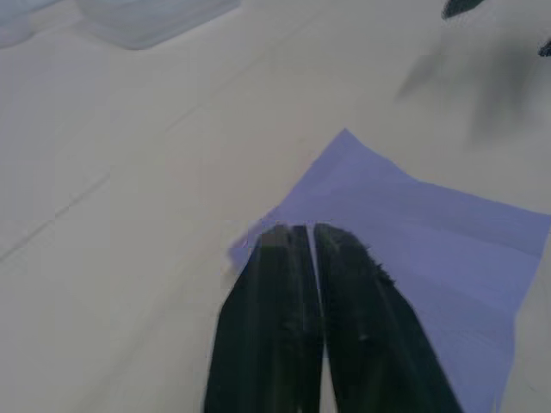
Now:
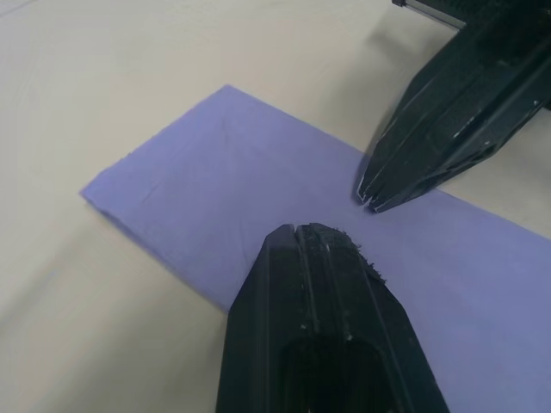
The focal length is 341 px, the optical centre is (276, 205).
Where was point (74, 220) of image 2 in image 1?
[205, 284]
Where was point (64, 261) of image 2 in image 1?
[204, 307]
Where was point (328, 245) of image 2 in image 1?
on the gripper
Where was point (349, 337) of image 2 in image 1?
on the gripper
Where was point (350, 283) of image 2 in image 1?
on the gripper
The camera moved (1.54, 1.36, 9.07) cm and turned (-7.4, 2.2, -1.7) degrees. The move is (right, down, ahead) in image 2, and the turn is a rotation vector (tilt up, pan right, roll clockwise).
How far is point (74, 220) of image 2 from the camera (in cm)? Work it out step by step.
Match in image 1: (205, 284)
Lens distortion: small
With the camera's turn undone = (205, 284) rotated by (7.4, -2.2, 1.7) degrees = (191, 237)
Parallax in x = 191 - 74 = 117 px
Pixels from centre = 191 - 276 = -85 px
Depth = (focal length * move right - pixels from centre * move ahead) / parallax = (341 * 1.54 - (-85) * 9.07) / 117 = (525.14 - (-770.95)) / 117 = 1296.09 / 117 = 11.1 cm
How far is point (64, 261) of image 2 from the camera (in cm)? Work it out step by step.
Match in image 1: (204, 307)
Lens distortion: small
With the camera's turn undone = (204, 307) rotated by (7.4, -2.2, 1.7) degrees = (190, 259)
Parallax in x = 190 - 64 = 126 px
Pixels from centre = 190 - 276 = -86 px
Depth = (focal length * move right - pixels from centre * move ahead) / parallax = (341 * 1.54 - (-86) * 9.07) / 126 = (525.14 - (-780.02)) / 126 = 1305.16 / 126 = 10.4 cm
